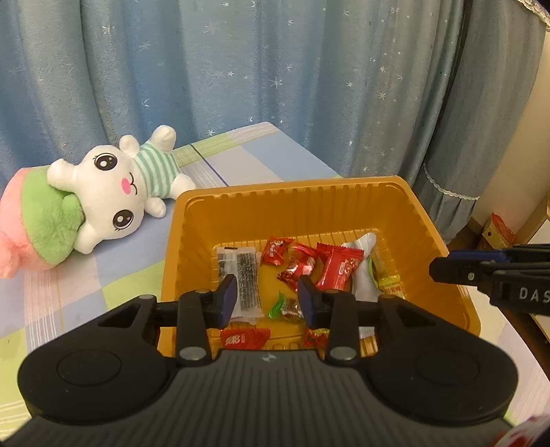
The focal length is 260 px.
1. depth from camera for the point at (315, 248)
Tell me briefly.
Close to 29.9 centimeters.
2. depth from camera for the point at (249, 327)
Tell me briefly.
Close to 22.9 centimeters.
3. depth from camera for the point at (100, 222)
Tell me briefly.
Close to 26.8 centimeters.
4. depth from camera for the point at (223, 149)
Tell me briefly.
Close to 45.5 centimeters.
5. depth from camera for the point at (285, 114)
Tell me briefly.
Close to 70.0 centimeters.
6. depth from camera for the point at (179, 60)
Tell me briefly.
Close to 42.2 centimeters.
7. What's the camera's distance to the point at (383, 393)? Answer in a sentence.
The camera is 4.3 centimeters from the point at (383, 393).
8. Find the real distance, not the image one, between the point at (383, 393) and the point at (100, 222). Answer in a sentence.
It comes to 32.4 centimeters.
